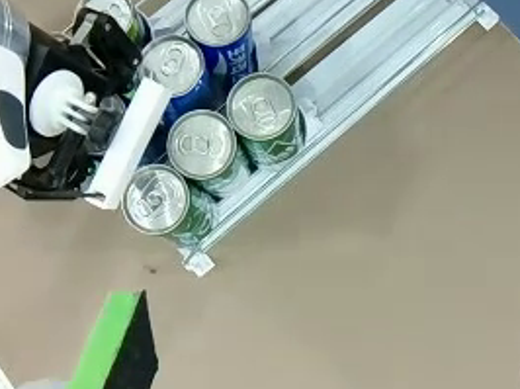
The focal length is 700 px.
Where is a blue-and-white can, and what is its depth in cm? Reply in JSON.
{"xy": [219, 16], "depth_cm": 53.5}
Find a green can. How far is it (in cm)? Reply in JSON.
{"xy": [262, 110], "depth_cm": 51.6}
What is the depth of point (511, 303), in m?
0.62
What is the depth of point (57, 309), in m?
0.62
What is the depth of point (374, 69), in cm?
66.4
